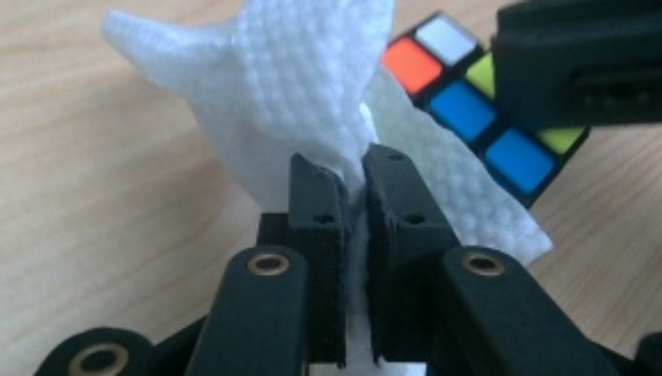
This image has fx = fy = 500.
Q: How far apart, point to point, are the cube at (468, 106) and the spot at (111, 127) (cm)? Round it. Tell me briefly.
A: Just about 12 centimetres.
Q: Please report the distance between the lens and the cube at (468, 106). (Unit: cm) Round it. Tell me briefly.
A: That's 13 centimetres.
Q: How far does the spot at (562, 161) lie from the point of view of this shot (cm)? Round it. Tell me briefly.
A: The spot at (562, 161) sits about 13 centimetres away.
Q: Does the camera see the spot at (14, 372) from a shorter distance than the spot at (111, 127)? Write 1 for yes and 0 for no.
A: 1
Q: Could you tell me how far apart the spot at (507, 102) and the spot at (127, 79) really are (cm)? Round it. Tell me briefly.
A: My estimate is 13 centimetres.
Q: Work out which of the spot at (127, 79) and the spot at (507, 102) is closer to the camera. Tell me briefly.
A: The spot at (507, 102) is closest.
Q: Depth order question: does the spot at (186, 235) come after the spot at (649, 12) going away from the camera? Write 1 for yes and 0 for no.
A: 1
